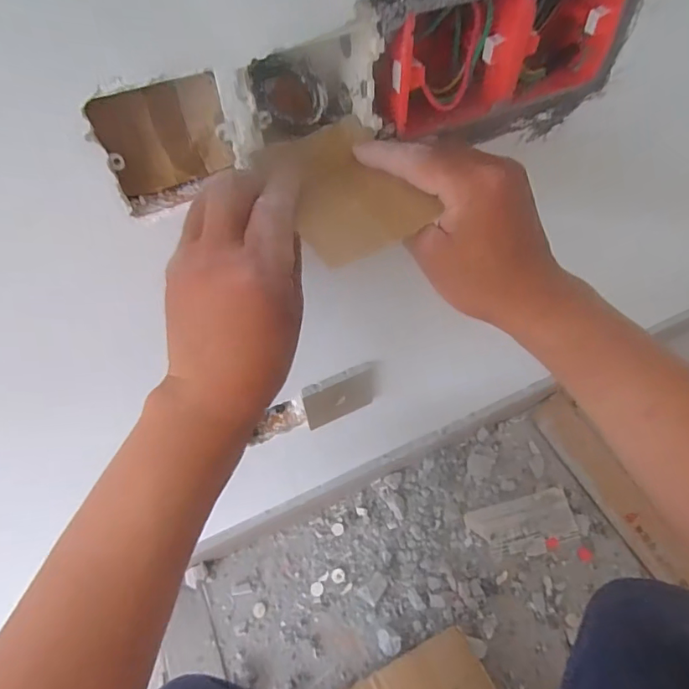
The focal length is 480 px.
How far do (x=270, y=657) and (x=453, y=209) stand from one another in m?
0.683

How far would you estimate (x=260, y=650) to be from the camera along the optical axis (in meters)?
0.685

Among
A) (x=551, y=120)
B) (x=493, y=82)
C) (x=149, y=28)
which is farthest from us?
(x=149, y=28)

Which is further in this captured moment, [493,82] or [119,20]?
[119,20]

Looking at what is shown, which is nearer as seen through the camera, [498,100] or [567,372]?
[567,372]

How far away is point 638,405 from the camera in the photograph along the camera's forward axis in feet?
0.833

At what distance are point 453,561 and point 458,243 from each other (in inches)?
24.24

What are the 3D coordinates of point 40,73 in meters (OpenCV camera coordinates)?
(-0.422, -0.377, 0.672)

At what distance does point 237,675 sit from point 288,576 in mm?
139

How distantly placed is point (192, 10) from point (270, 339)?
0.775 m

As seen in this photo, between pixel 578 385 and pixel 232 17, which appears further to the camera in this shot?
pixel 232 17

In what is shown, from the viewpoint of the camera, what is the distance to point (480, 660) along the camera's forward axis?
656 mm

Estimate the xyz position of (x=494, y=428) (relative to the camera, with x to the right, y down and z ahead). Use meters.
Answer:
(0.263, 0.147, 0.847)

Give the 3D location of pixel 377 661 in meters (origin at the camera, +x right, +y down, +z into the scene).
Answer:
(0.046, 0.443, 0.676)

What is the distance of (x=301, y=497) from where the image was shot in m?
0.740

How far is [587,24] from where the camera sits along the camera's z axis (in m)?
0.335

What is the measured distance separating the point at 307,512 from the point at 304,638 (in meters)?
0.175

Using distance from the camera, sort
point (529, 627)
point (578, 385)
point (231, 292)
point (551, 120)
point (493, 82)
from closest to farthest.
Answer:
1. point (231, 292)
2. point (578, 385)
3. point (493, 82)
4. point (551, 120)
5. point (529, 627)

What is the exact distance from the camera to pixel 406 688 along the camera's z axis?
640 mm

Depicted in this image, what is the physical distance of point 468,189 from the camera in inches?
9.98

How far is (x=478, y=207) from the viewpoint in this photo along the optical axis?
0.253 m

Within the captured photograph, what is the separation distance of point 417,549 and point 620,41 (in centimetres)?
67.4

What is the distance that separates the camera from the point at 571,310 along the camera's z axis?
0.891 ft
